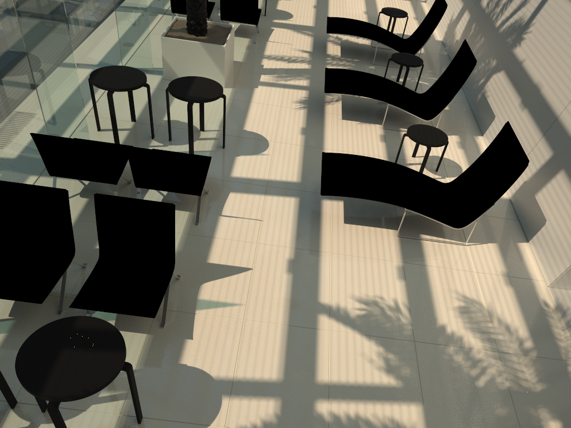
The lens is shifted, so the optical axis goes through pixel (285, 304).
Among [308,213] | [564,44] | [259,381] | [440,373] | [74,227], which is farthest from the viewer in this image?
[564,44]

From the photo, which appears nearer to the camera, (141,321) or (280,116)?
(141,321)

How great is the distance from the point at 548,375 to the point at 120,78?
5874mm

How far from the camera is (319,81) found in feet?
28.0

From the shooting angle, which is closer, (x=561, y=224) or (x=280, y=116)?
(x=561, y=224)

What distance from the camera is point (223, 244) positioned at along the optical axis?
5.29 m

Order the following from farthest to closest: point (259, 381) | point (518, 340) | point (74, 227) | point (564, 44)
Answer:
point (564, 44) → point (74, 227) → point (518, 340) → point (259, 381)

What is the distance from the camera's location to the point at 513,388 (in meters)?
4.40

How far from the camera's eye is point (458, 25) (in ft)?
33.0

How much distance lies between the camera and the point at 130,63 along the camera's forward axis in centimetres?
795

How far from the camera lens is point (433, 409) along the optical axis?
4.14m

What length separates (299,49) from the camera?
946cm

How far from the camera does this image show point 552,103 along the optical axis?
6.24 m

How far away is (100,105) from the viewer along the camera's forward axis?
279 inches

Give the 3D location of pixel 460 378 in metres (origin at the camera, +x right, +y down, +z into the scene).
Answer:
(1.59, 0.67, 4.40)

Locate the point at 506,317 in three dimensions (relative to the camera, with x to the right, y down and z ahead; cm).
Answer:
(228, 13, 501)

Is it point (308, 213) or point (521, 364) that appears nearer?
point (521, 364)

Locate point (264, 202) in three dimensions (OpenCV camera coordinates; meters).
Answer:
(-0.25, -1.25, 5.91)

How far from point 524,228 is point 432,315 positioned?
2200 mm

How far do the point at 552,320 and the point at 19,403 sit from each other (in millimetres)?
5043

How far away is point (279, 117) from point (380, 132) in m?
1.56

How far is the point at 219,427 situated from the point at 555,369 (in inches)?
126

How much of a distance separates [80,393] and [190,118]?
162 inches
